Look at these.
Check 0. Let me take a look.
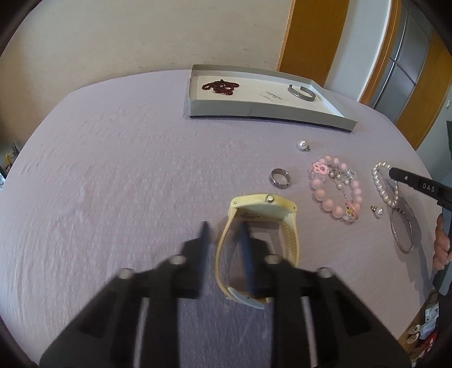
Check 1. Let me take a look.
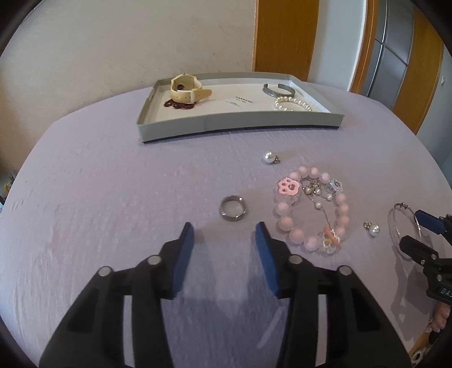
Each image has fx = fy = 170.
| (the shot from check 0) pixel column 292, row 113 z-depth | 22.4 centimeters |
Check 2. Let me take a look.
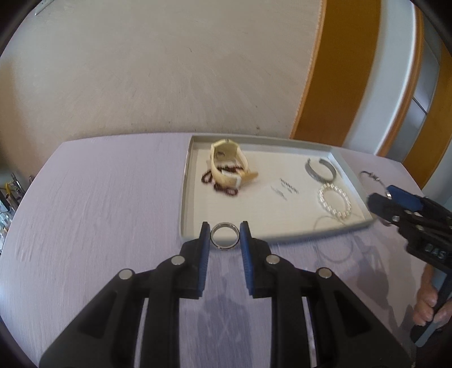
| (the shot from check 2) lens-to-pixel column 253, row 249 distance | 8.6 centimeters |
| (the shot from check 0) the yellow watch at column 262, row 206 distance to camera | 11.0 centimeters |
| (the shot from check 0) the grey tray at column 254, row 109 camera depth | 21.5 centimeters |
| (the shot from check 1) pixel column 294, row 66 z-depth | 35.3 centimeters |
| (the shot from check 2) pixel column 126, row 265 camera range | 15.4 centimeters |
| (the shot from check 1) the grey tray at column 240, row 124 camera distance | 20.2 centimeters |
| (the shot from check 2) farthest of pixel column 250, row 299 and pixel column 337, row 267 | Pixel column 337, row 267 |
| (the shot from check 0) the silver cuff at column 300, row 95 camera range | 30.4 centimeters |
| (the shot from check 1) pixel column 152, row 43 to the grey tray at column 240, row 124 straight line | 32.0 centimeters |
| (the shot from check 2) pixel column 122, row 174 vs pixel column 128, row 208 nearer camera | Pixel column 128, row 208 |
